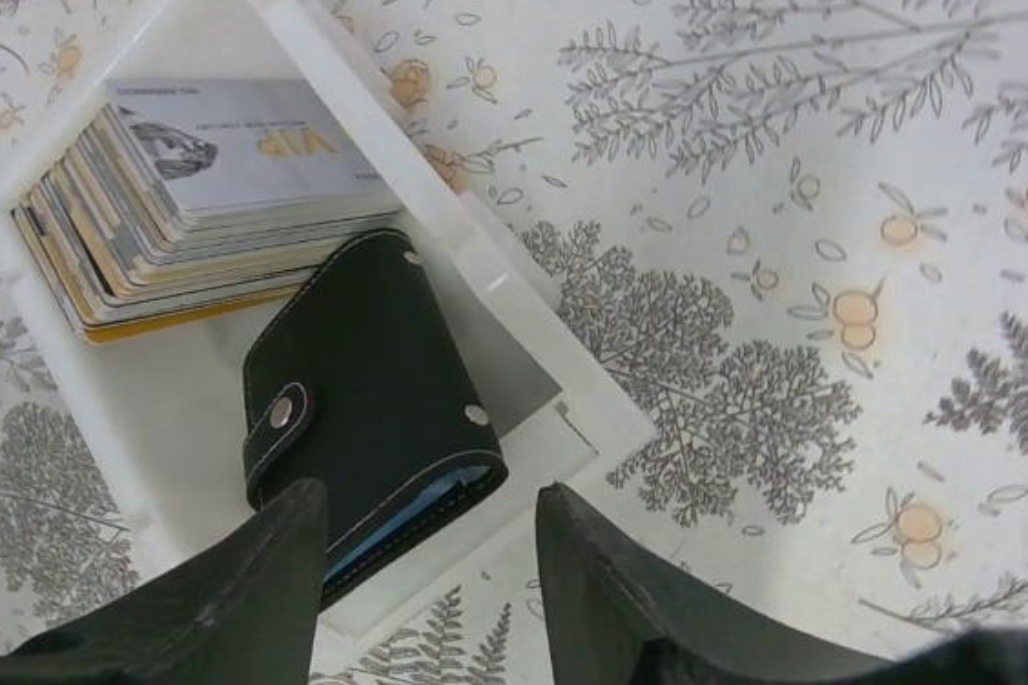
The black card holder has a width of 7 centimetres.
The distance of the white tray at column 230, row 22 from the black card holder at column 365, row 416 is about 12 centimetres.
